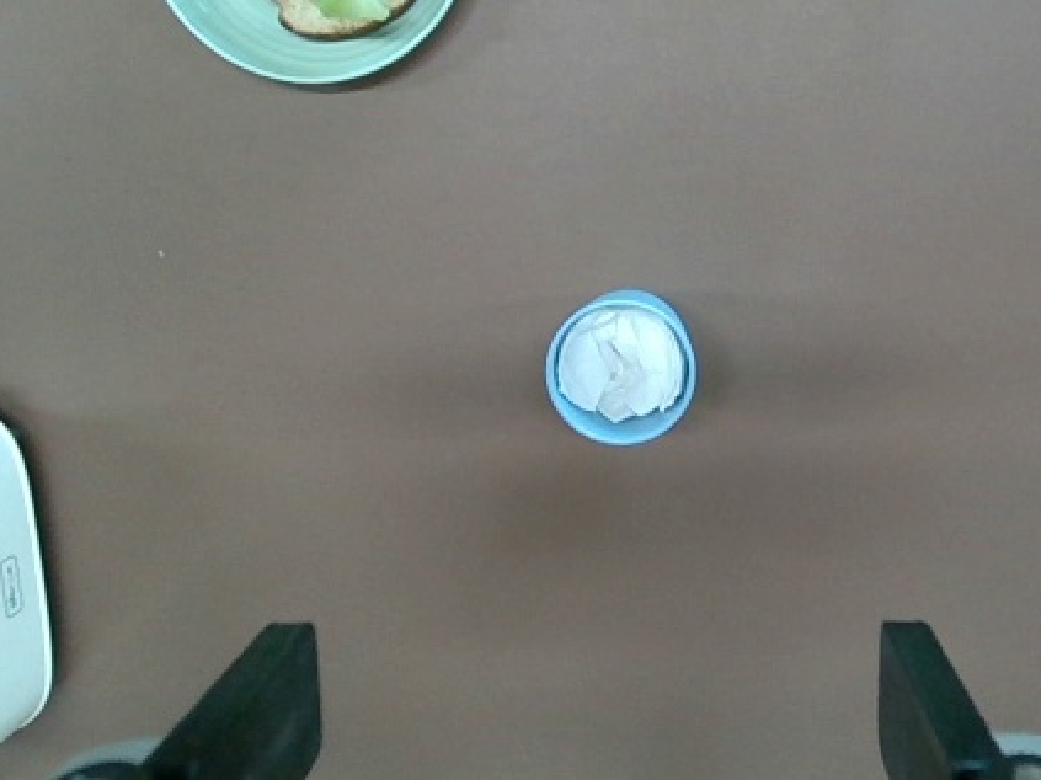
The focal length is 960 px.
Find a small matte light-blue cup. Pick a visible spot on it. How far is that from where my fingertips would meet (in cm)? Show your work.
Where the fingertips would meet: at (602, 644), depth ≈ 16.4 cm
Small matte light-blue cup: at (636, 431), depth ≈ 51.6 cm
Forward = object depth - fingertip depth = 51.6 - 16.4 = 35.2 cm
Right of the fingertips ≈ -0.4 cm
Down from the fingertips ≈ 1.8 cm
Total distance = √(forward² + right² + down²) = √(35.2² + (-0.4)² + 1.8²) = 35.2 cm
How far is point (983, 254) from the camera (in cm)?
59.1
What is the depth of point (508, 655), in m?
0.639
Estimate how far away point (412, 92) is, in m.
0.586
